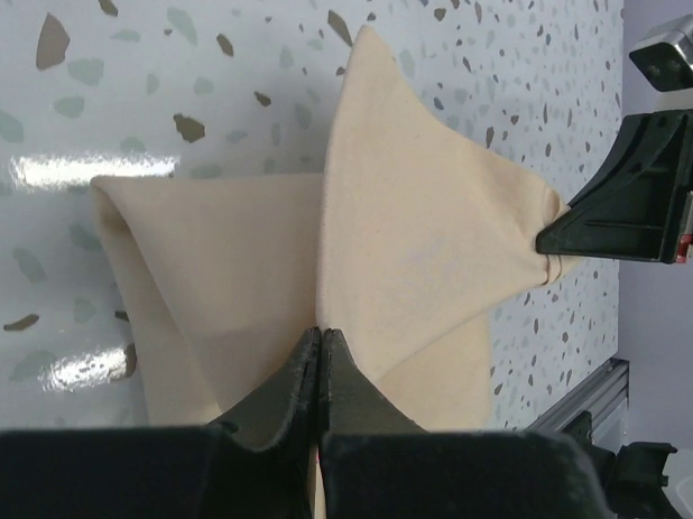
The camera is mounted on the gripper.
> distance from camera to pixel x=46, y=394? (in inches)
8.6 inches, roughly.
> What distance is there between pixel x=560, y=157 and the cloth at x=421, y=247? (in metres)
Around 0.439 metres, point to point.
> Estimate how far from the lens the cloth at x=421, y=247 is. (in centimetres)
The camera is 24.7 centimetres from the cloth at x=421, y=247.
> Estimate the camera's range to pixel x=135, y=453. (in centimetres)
I'd estimate 3.2 centimetres.
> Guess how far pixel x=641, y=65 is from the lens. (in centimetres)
Pixel x=641, y=65 sits about 31.0 centimetres away.
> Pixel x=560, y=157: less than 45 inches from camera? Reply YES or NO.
YES.
